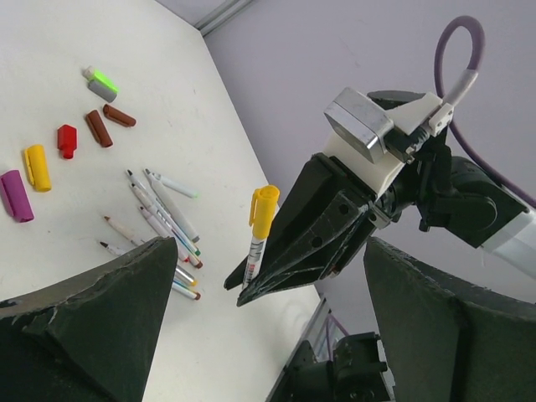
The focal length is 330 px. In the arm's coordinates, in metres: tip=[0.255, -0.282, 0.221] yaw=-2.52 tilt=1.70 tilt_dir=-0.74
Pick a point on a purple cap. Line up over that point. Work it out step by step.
Purple cap: at (13, 196)
Going straight down, the gripper lands at: (15, 361)
Offset right in the picture ≈ -0.073 m
Offset up in the picture ≈ 0.093 m
Picture right, in the arm's axes = (cos(yaw), sin(yaw)) = (cos(-2.52), sin(-2.52)) = (-0.813, -0.582)
Picture up, in the arm's axes = (-sin(yaw), cos(yaw)) = (0.582, -0.813)
Move = offset right × picture right + offset up × picture up = -0.073 × (-0.813, -0.582) + 0.093 × (0.582, -0.813) = (0.113, -0.033) m
Goal = tip + move = (0.255, -0.282) + (0.113, -0.033) = (0.368, -0.315) m
Length of the move = √(0.113² + (-0.033)²) = 0.118 m
Lined up to begin with (within 0.02 m)? 0.118 ≥ 0.02, so no
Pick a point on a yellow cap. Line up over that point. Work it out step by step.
Yellow cap: at (265, 198)
Going straight down, the gripper lands at: (15, 361)
Offset right in the picture ≈ 0.003 m
Offset up in the picture ≈ 0.043 m
Picture right, in the arm's axes = (cos(yaw), sin(yaw)) = (cos(-2.52), sin(-2.52)) = (-0.813, -0.582)
Picture up, in the arm's axes = (-sin(yaw), cos(yaw)) = (0.582, -0.813)
Move = offset right × picture right + offset up × picture up = 0.003 × (-0.813, -0.582) + 0.043 × (0.582, -0.813) = (0.023, -0.037) m
Goal = tip + move = (0.255, -0.282) + (0.023, -0.037) = (0.278, -0.319) m
Length of the move = √(0.023² + (-0.037)²) = 0.044 m
Lined up to begin with (within 0.02 m)? 0.044 ≥ 0.02, so no
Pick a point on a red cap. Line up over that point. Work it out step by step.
Red cap: at (65, 131)
Going straight down, the gripper lands at: (15, 361)
Offset right in the picture ≈ -0.086 m (measured parallel to the ground, though from here the point appears right of the landing spot)
Offset up in the picture ≈ 0.182 m
Picture right, in the arm's axes = (cos(yaw), sin(yaw)) = (cos(-2.52), sin(-2.52)) = (-0.813, -0.582)
Picture up, in the arm's axes = (-sin(yaw), cos(yaw)) = (0.582, -0.813)
Move = offset right × picture right + offset up × picture up = -0.086 × (-0.813, -0.582) + 0.182 × (0.582, -0.813) = (0.176, -0.098) m
Goal = tip + move = (0.255, -0.282) + (0.176, -0.098) = (0.431, -0.380) m
Length of the move = √(0.176² + (-0.098)²) = 0.201 m
Lined up to begin with (within 0.02 m)? 0.201 ≥ 0.02, so no
